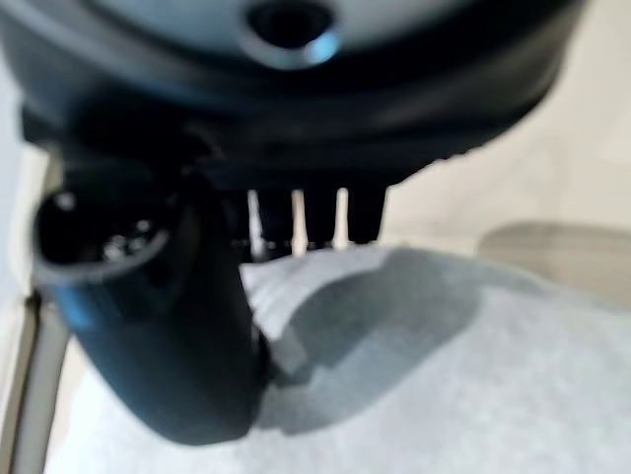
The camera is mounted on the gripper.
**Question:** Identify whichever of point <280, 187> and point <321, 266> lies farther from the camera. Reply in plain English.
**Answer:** Seen from the camera, of point <280, 187> and point <321, 266> the further one is point <321, 266>.

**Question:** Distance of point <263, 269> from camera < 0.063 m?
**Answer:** no

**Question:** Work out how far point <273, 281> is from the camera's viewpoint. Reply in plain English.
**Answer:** The distance between the lens and point <273, 281> is 0.115 m.

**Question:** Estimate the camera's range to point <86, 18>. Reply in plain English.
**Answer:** In this image, the depth of point <86, 18> is roughly 0.037 m.

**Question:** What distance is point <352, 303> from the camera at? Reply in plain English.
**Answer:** In camera coordinates, point <352, 303> has a depth of 0.107 m.

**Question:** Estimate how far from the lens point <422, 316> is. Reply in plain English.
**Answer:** In camera coordinates, point <422, 316> has a depth of 0.104 m.

